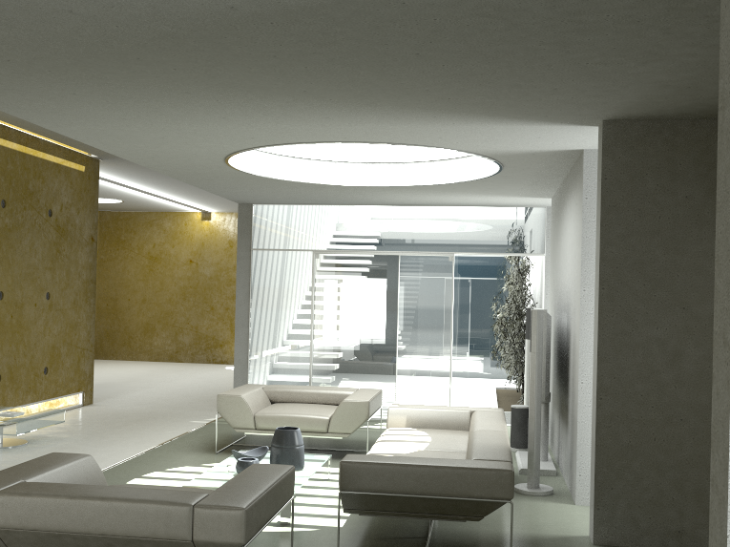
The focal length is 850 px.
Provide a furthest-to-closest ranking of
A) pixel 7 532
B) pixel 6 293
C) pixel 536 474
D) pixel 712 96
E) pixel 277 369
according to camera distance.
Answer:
pixel 277 369 > pixel 6 293 > pixel 536 474 > pixel 712 96 > pixel 7 532

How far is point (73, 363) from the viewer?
1082 centimetres

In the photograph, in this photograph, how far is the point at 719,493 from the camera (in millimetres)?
2549

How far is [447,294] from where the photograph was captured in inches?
413

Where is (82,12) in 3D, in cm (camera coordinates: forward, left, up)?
(358, 119, 110)

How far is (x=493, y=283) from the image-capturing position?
16.5m

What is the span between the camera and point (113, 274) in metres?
18.7

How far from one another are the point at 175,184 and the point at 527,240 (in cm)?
630

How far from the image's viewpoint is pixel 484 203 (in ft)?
33.7

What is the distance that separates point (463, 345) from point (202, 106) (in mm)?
11872

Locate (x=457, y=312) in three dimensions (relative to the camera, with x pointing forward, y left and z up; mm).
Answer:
(16586, -1815, -769)

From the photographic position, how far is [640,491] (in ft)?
17.4

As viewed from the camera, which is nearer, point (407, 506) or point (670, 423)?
point (407, 506)

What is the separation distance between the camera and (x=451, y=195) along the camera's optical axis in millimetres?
9512

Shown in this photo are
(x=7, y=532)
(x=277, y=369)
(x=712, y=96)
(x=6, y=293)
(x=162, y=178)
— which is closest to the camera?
(x=7, y=532)

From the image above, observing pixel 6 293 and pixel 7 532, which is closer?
pixel 7 532

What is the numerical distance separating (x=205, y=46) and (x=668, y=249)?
3.11 m

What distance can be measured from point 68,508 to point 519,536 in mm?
2924

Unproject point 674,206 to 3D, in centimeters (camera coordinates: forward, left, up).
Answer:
(534, -195, 42)

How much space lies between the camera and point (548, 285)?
10361mm

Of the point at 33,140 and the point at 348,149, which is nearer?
the point at 348,149

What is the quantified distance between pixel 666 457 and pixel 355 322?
18.8 ft

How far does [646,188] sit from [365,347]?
226 inches
